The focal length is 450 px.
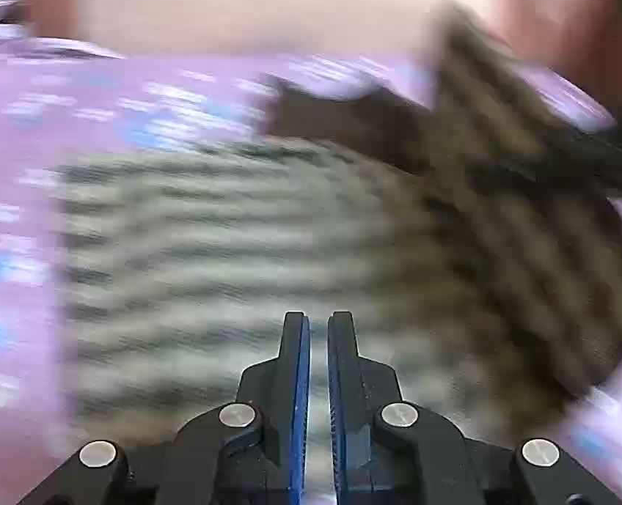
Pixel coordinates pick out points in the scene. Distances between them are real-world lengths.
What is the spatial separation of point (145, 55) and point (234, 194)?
1.128 feet

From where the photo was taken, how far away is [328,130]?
0.403 meters

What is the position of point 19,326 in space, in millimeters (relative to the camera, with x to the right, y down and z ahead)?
(-179, 50, 234)

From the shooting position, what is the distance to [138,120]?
0.395 m

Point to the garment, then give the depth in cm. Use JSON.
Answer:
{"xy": [215, 262], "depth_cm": 27.7}

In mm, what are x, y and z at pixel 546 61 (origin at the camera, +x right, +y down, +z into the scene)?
(459, -363, 734)

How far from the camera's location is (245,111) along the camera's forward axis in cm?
43.5

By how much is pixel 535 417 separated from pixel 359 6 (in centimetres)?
56.1

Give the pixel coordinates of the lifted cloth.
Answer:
[544,257]

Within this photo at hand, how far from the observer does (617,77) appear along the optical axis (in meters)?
0.654

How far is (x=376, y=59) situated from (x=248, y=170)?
1.175ft

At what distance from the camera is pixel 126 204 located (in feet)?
1.002

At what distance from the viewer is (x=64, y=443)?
0.642 ft

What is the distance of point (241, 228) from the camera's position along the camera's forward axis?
299mm

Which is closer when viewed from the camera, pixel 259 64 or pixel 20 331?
pixel 20 331

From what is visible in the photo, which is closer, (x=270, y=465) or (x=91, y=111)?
(x=270, y=465)

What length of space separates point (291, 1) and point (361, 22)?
11.0 cm

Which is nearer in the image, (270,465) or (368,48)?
(270,465)

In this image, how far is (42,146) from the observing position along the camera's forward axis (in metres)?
0.346
